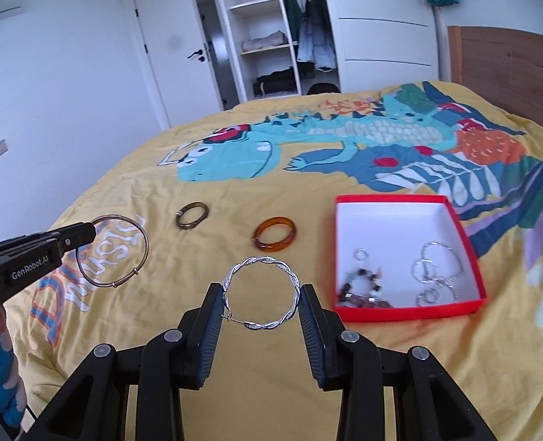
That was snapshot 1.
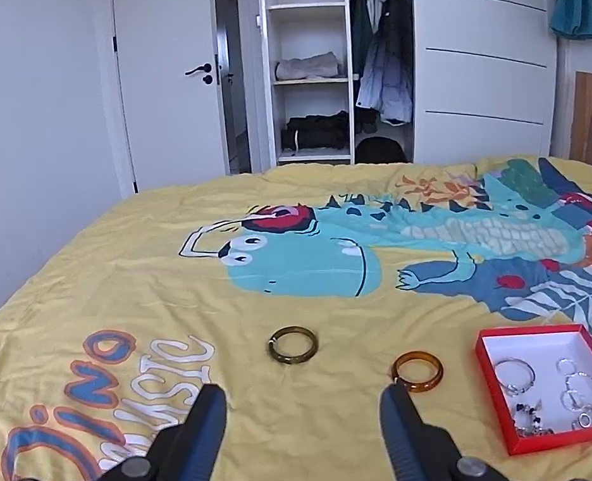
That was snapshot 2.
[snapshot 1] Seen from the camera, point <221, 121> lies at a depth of 1089 mm.
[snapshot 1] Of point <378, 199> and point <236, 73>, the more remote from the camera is point <236, 73>.
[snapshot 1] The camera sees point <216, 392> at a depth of 212 mm.
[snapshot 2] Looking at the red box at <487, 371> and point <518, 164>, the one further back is point <518, 164>.
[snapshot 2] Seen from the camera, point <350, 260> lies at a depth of 813 mm.
